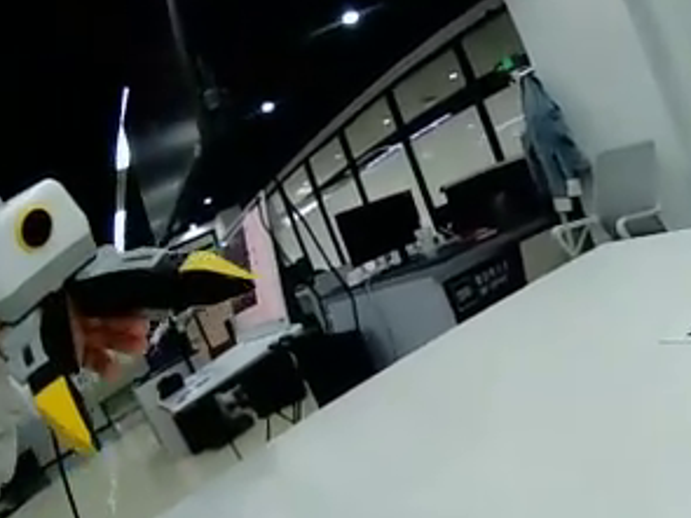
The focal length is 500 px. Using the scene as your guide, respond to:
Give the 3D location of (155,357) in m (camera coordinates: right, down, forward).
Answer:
(-1.768, 0.783, 4.248)

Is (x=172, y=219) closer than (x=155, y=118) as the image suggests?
No

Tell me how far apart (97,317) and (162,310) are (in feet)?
0.177

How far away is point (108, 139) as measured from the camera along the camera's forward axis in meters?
3.828

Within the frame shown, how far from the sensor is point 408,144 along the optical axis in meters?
4.695

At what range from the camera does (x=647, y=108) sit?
6.705 feet

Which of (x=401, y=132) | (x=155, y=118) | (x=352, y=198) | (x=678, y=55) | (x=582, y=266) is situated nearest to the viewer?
(x=155, y=118)

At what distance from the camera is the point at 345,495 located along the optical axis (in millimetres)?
418

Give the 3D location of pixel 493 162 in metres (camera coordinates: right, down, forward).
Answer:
(1.180, -0.829, 3.972)

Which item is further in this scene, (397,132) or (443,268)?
(397,132)

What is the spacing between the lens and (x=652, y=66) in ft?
6.483

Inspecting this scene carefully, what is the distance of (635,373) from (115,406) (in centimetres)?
615.3

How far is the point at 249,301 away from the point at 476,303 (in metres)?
1.596

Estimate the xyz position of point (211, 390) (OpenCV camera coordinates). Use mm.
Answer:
(-213, 188, 732)

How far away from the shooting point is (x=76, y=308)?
0.291 m

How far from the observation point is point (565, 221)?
8.053 ft

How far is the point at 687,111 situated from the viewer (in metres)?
2.008

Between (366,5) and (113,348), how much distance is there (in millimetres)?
3928

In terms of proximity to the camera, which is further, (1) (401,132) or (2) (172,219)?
(1) (401,132)

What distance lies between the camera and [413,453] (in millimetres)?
439

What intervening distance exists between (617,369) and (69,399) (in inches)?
17.63

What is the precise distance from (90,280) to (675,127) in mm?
2484

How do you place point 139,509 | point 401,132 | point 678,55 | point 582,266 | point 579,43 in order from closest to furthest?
1. point 582,266
2. point 678,55
3. point 579,43
4. point 139,509
5. point 401,132
